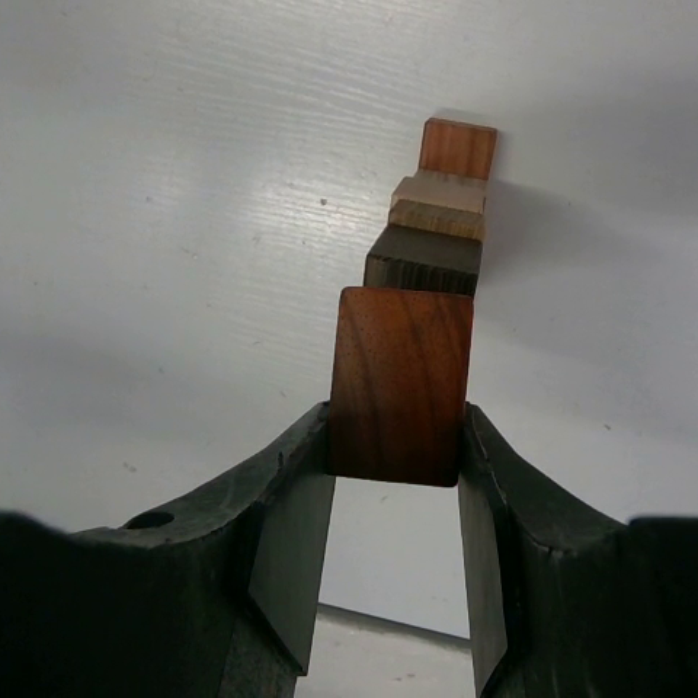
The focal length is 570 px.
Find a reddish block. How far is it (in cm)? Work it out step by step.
Position in the image: (458, 147)
Endpoints: (422, 142), (493, 155)
Apparent size = sqrt((493 - 422)**2 + (155 - 142)**2) = 72 px
Real size ~ 2.9 cm
Depth = focal length * real size / apparent size = 570 * 2.9 / 72 = 23.0 cm
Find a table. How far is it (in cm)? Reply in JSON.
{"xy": [159, 218], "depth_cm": 28.0}
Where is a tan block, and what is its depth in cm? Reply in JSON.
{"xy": [441, 199], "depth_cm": 19.0}
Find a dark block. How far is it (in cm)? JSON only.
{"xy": [425, 262], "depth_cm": 14.8}
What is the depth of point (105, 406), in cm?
34.1
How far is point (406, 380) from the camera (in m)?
0.128
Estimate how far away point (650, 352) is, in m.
0.278
